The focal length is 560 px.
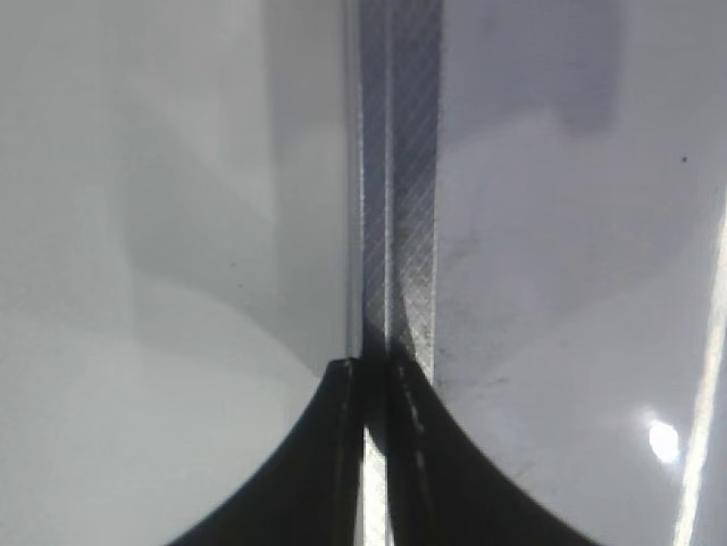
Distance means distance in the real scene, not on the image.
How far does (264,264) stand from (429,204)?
40mm

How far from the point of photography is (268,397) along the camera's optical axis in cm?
14.0

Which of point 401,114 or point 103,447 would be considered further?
point 103,447

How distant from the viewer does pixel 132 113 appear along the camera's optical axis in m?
0.118

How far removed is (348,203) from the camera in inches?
4.73

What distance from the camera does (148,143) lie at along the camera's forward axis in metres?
0.120

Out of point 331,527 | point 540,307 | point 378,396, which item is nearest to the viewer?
point 331,527

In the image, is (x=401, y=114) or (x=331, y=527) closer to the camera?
(x=331, y=527)

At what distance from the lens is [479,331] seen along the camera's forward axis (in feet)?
0.411

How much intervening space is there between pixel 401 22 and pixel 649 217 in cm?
6.9

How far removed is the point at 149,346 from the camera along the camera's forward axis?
133 mm

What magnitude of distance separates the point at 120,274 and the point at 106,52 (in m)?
0.047

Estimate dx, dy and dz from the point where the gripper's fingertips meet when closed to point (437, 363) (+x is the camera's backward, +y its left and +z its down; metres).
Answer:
(-0.008, -0.014, -0.010)

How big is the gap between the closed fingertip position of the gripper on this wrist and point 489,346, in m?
0.030

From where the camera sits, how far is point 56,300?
127 millimetres

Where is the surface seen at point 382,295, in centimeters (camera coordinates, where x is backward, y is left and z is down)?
(-12.0, -0.4, 0.9)

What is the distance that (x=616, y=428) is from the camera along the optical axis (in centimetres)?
13.8

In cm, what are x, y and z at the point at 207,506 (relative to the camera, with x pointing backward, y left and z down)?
(-14.4, 4.0, 6.4)

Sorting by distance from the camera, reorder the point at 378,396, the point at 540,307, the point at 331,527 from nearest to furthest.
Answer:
the point at 331,527 → the point at 378,396 → the point at 540,307

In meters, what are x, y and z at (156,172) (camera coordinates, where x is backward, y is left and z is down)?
(-0.122, 0.045, -0.018)

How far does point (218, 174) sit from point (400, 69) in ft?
0.149

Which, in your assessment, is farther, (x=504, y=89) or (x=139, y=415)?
(x=139, y=415)

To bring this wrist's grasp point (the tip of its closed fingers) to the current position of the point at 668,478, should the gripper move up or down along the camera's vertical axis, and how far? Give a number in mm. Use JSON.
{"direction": "down", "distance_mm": 22}

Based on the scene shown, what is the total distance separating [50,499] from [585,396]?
0.134 meters

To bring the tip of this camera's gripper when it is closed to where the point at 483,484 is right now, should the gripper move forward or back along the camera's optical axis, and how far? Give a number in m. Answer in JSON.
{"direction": "back", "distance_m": 0.046}

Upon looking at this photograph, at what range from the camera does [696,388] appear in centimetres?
13.6

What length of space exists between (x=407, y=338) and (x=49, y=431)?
0.090 metres
